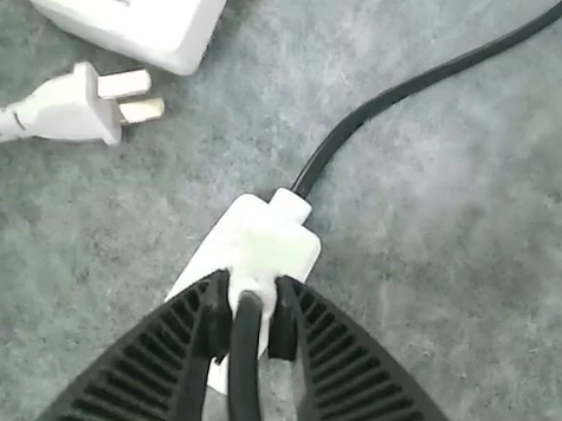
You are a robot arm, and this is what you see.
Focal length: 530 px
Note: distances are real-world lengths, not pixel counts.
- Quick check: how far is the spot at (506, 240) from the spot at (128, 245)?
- A string stretched from the spot at (506, 240) to the spot at (128, 245) would measure 4.4 in.
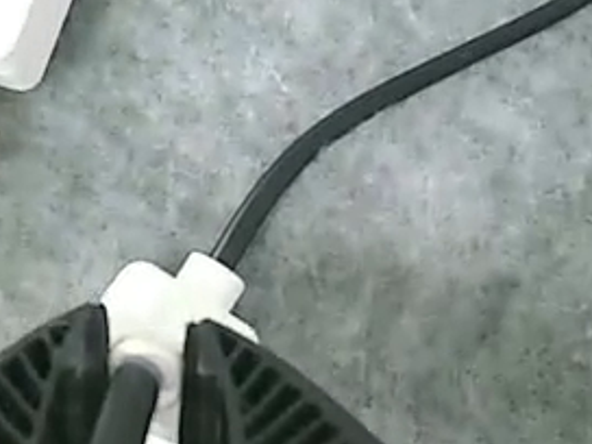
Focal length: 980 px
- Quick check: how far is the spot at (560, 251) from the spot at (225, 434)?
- A string stretched from the spot at (560, 251) to the spot at (225, 434) would measure 4.0 in.
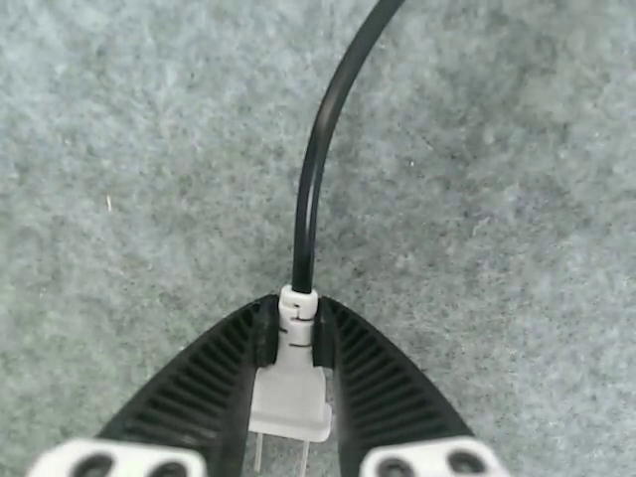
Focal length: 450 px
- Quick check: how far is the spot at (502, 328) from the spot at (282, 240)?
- A string stretched from the spot at (502, 328) to the spot at (282, 240) would measure 3.0 in.
